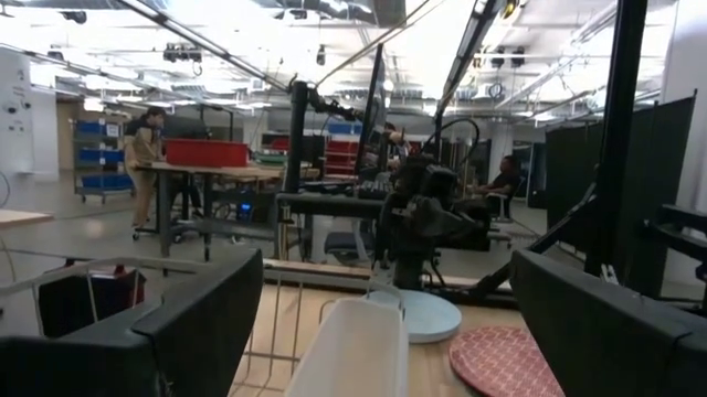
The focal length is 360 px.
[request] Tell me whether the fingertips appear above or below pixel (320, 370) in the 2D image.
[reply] Above.
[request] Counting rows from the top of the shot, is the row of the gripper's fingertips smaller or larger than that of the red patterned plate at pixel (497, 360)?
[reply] Smaller.
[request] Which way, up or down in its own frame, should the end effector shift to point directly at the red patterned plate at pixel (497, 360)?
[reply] down
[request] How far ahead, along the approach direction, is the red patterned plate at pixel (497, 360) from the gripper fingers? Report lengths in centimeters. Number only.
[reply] 28
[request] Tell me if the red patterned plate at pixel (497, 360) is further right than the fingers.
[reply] Yes.
